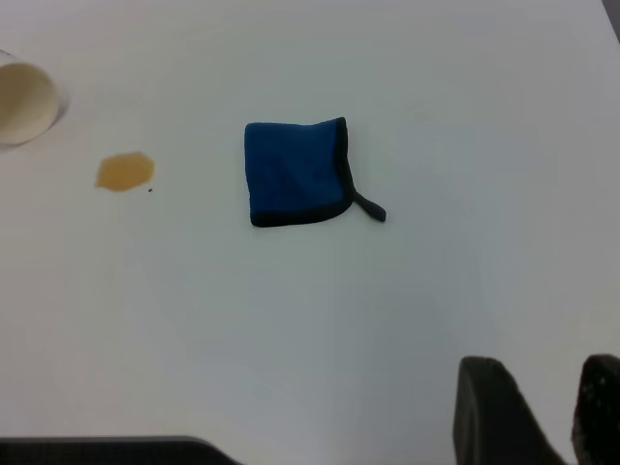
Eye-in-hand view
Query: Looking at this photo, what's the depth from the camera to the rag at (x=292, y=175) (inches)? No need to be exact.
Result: 23 in
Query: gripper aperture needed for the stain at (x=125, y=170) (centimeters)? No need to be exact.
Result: 6 cm
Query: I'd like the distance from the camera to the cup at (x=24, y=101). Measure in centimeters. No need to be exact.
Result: 63 cm
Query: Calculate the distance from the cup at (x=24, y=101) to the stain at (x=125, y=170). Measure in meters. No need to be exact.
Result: 0.14 m
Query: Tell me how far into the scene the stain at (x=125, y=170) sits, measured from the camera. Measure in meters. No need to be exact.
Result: 0.61 m
